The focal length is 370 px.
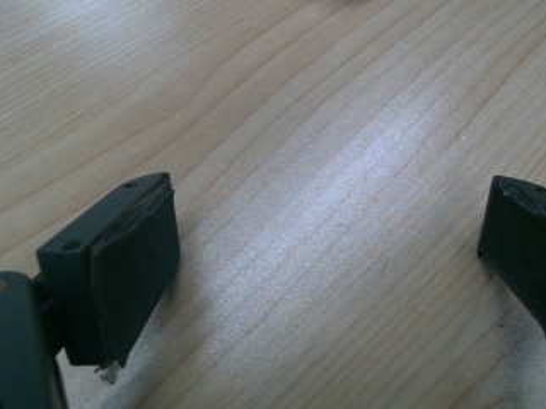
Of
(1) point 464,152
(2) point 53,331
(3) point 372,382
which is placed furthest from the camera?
(1) point 464,152

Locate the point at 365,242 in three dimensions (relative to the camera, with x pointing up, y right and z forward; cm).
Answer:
(-1.1, 2.6, 10.1)

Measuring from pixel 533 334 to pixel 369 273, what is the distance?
0.044 metres

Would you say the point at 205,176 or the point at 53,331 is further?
the point at 205,176

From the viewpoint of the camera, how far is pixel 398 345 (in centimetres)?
9.0

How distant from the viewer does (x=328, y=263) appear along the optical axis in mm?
99

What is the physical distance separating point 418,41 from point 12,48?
0.144 metres

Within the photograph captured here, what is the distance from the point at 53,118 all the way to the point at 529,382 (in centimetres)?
15.5

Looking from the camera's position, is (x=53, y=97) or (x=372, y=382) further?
(x=53, y=97)

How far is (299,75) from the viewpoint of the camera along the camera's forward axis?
12.6 cm

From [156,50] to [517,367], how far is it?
14.7 cm

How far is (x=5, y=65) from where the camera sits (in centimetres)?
13.4

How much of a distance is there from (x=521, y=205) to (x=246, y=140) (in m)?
0.077

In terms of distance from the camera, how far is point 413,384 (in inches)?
3.39

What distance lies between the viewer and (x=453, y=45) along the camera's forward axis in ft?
0.420

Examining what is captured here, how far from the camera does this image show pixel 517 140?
0.111m

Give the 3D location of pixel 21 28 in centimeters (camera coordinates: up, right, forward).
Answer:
(6.4, -9.1, 14.1)

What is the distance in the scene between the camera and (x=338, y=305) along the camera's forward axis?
0.095 metres

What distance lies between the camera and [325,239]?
0.102 metres

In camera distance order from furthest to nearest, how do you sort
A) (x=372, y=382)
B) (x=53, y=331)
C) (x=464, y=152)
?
1. (x=464, y=152)
2. (x=372, y=382)
3. (x=53, y=331)

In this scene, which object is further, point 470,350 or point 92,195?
point 92,195

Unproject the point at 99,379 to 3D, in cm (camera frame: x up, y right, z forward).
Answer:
(-4.1, -4.1, 9.0)

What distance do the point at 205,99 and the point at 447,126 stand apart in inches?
3.13
